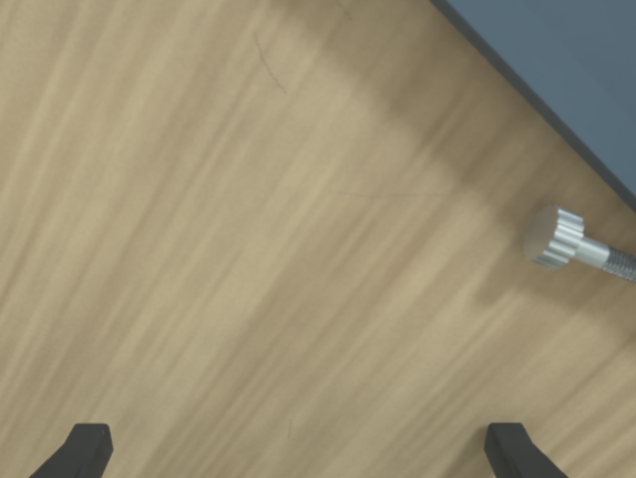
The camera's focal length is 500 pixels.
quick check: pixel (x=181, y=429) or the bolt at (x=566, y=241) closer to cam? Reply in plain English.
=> The bolt at (x=566, y=241) is closer to the camera.
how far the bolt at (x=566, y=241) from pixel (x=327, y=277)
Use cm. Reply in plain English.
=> Estimated: 4.9 cm.
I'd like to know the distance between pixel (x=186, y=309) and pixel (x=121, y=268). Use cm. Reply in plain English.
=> ~1.8 cm
